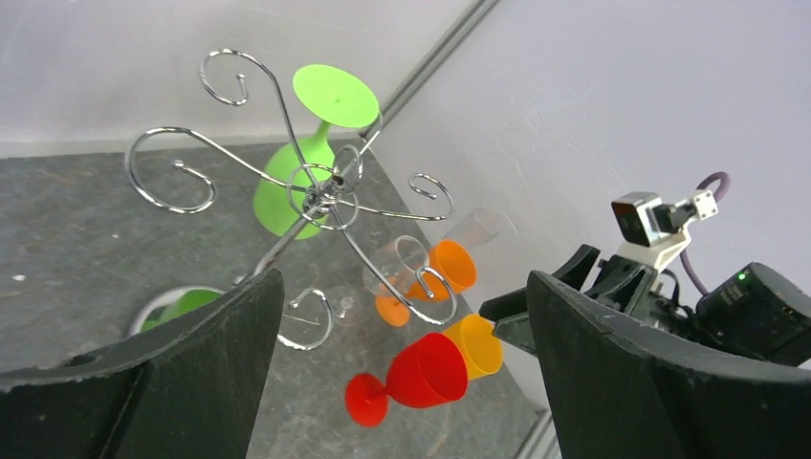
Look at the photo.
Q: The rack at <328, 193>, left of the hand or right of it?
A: left
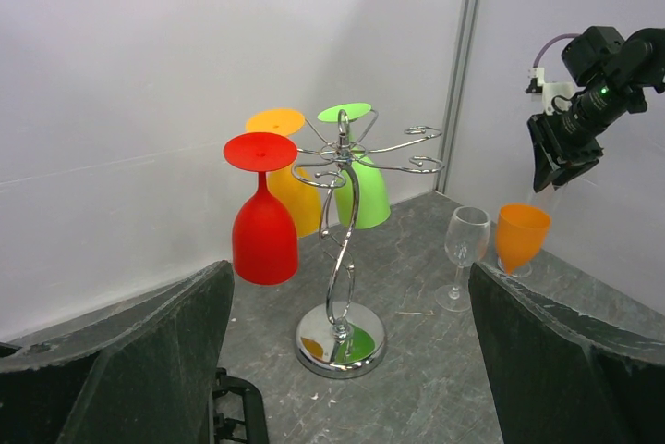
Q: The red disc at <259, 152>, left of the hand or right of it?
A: left
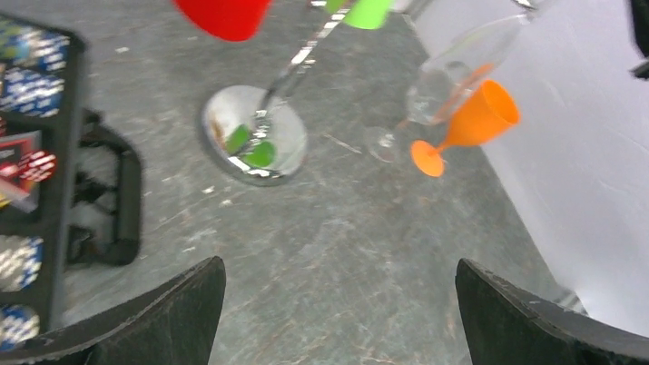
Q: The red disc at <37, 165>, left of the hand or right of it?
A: left
